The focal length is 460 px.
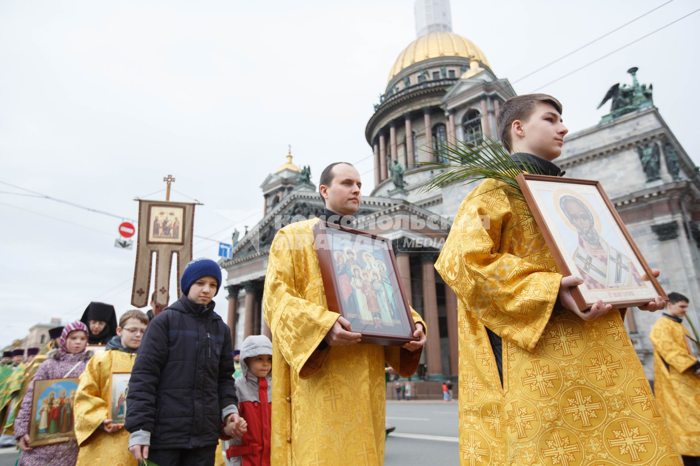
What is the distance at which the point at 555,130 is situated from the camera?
228 centimetres

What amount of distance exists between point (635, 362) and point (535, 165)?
0.99m

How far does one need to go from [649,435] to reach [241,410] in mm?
2906

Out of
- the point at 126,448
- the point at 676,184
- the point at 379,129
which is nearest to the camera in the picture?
the point at 126,448

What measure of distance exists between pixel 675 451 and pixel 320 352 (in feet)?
4.85

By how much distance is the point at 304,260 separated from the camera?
2.61 meters

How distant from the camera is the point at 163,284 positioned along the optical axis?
45.1 ft

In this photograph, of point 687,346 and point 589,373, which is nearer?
point 589,373

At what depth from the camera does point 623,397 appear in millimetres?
1774

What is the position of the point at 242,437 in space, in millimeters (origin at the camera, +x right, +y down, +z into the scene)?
(-829, 1586, 3535)

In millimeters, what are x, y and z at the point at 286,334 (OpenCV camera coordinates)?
(-314, 506, 2266)

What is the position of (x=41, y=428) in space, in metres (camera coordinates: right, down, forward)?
(-2.58, 1.63, 3.81)

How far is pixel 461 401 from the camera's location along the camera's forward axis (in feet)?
6.88

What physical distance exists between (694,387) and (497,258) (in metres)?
4.21

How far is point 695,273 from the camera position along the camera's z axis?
19625 millimetres

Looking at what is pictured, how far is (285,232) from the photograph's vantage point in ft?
8.77

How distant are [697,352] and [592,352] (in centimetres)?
412

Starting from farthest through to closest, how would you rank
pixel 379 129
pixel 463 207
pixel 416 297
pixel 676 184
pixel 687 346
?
pixel 379 129 → pixel 416 297 → pixel 676 184 → pixel 687 346 → pixel 463 207

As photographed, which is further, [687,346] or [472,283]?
[687,346]

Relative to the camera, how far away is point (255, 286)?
31688 millimetres

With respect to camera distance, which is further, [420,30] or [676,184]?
[420,30]

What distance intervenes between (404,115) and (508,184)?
125 ft

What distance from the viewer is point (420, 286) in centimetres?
2784
